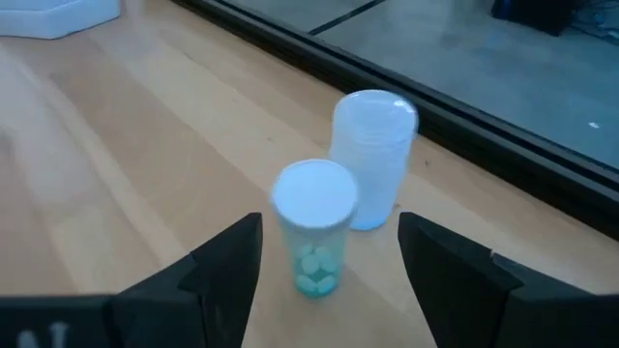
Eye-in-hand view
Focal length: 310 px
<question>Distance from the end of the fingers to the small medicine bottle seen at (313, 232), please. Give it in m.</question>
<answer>0.019 m</answer>
